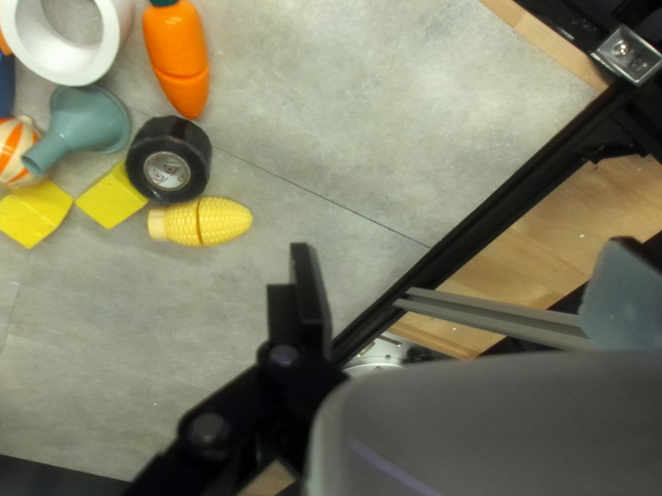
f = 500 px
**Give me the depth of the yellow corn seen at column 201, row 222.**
Approximately 0.362 m

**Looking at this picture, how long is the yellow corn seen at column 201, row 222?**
Approximately 0.079 m

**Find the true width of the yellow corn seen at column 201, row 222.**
Approximately 0.036 m

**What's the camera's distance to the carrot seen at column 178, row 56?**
Approximately 0.280 m

